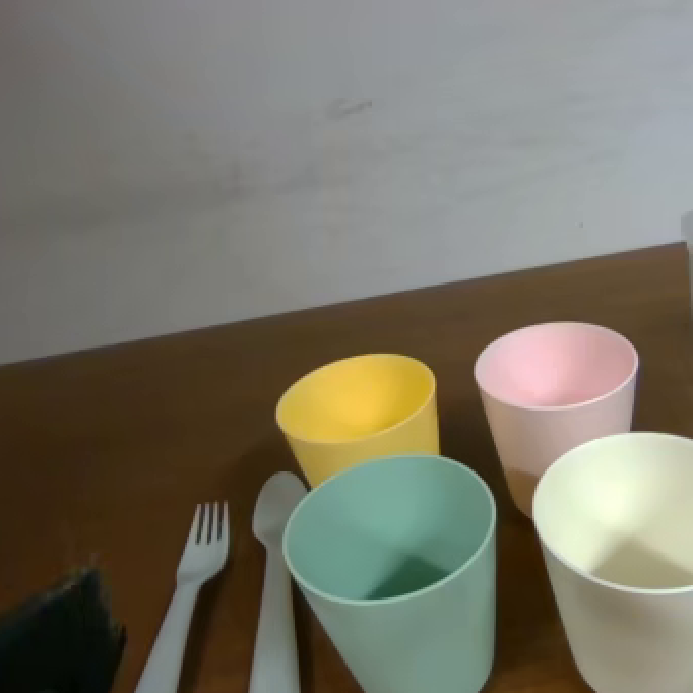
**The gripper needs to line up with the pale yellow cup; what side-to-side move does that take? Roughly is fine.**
4 cm to the left.

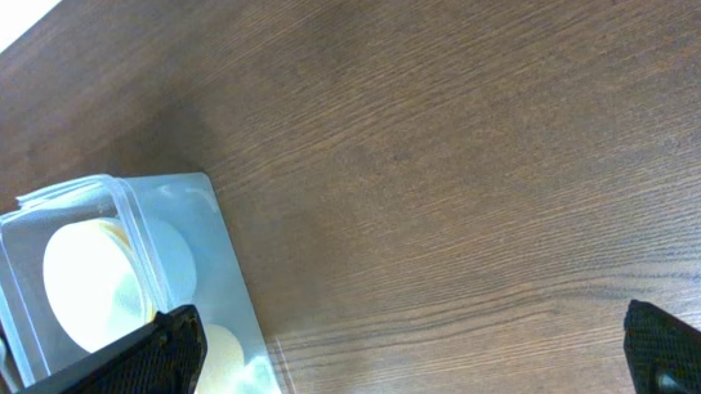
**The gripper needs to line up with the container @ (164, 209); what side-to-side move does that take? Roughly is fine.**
19 cm to the left.

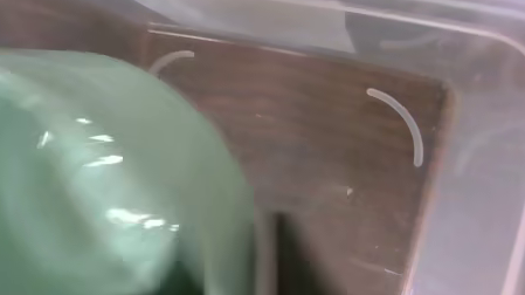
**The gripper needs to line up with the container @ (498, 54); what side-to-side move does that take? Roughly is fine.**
11 cm to the right.

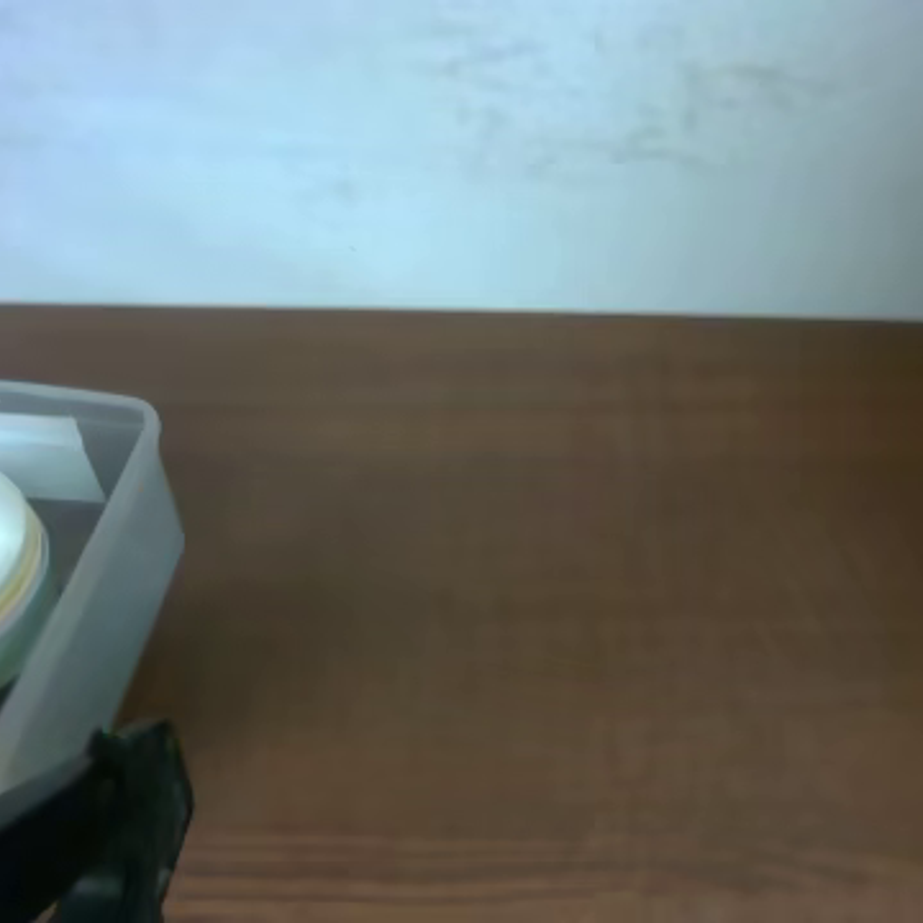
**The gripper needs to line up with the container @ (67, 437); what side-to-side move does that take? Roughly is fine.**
27 cm to the left.

